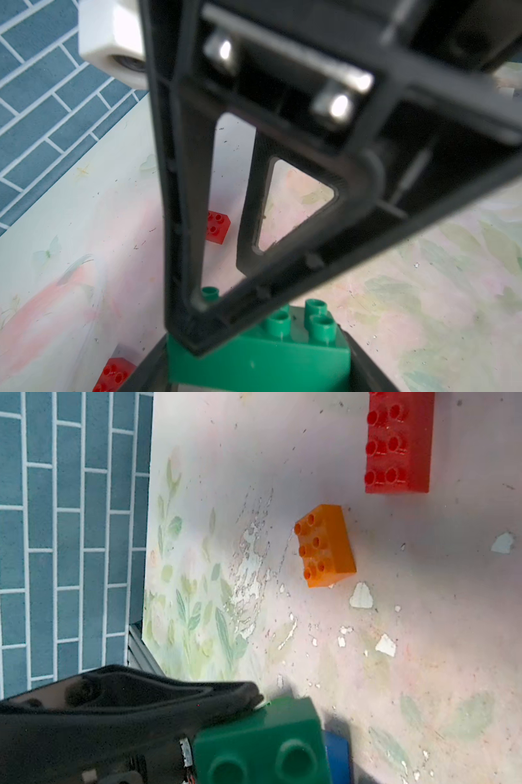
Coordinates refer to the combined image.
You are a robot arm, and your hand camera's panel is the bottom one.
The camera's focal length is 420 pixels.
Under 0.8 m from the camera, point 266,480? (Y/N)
Y.
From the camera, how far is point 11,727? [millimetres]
95 mm.
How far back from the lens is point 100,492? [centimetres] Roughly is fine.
68 cm.
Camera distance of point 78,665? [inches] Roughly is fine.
30 in.
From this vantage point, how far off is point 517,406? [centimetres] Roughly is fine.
20 cm.
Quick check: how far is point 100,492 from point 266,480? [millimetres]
404 mm.
